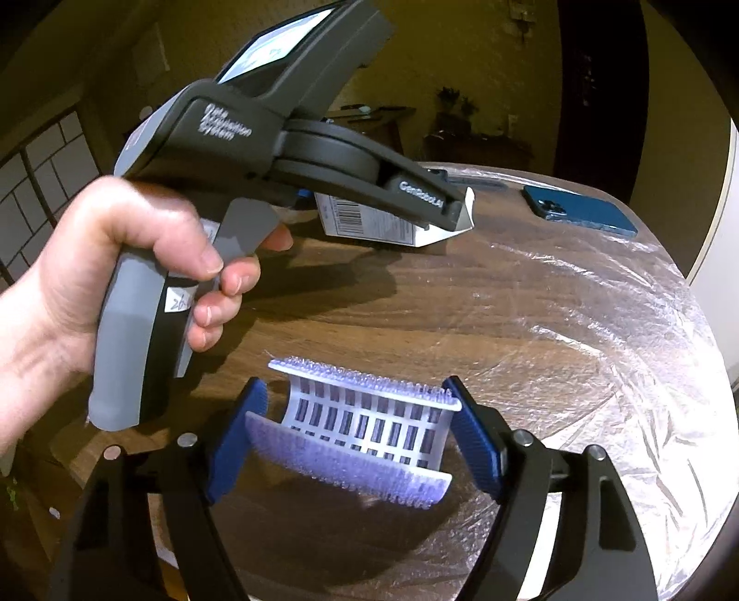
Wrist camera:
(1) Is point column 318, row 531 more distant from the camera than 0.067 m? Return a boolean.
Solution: true
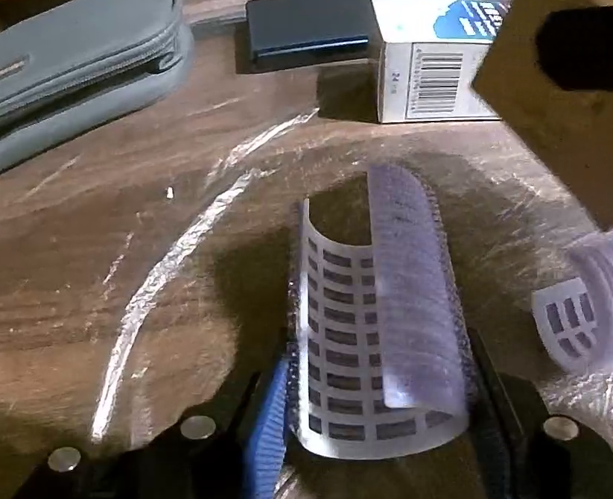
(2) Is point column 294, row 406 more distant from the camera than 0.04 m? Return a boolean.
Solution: true
